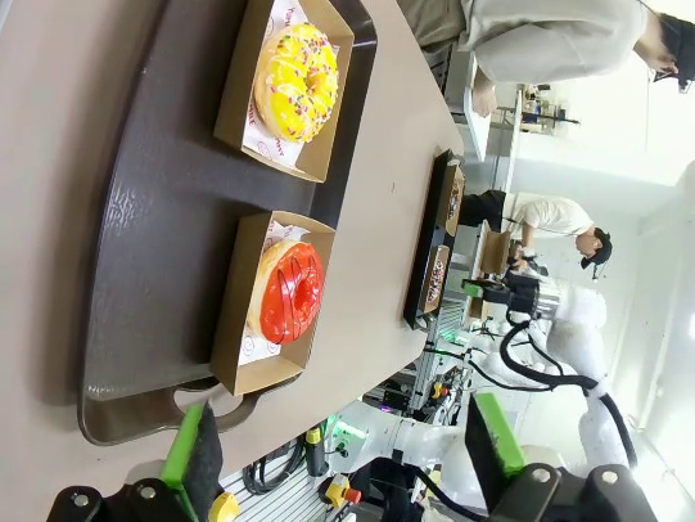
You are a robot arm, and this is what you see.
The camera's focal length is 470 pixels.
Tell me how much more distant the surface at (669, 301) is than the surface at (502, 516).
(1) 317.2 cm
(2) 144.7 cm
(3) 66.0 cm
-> 1
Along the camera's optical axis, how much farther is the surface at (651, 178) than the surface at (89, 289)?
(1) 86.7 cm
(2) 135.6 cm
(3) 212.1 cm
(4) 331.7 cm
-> 4
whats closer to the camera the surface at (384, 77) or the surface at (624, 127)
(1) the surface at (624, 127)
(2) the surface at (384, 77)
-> 2
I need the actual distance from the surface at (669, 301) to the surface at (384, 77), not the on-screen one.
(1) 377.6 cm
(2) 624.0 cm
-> 1
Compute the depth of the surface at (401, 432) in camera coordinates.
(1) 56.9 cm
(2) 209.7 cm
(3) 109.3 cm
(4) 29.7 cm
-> 3
